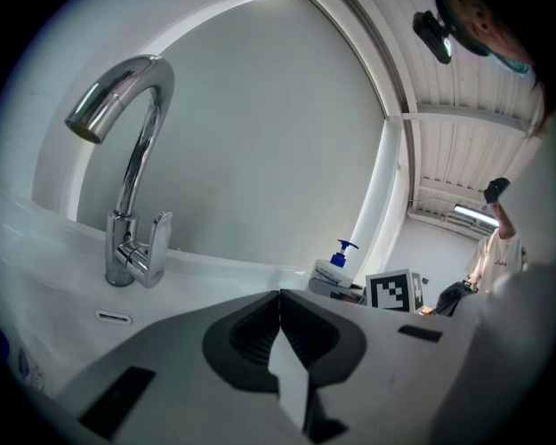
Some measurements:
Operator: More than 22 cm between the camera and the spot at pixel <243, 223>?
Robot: yes
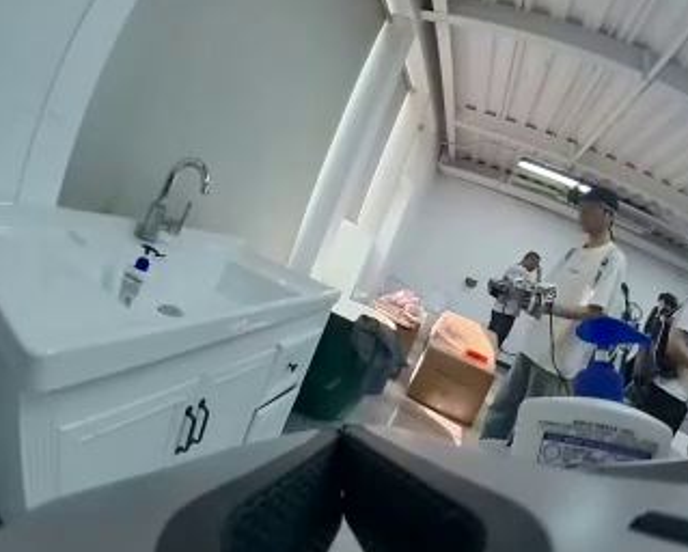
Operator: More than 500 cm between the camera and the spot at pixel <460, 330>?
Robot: no
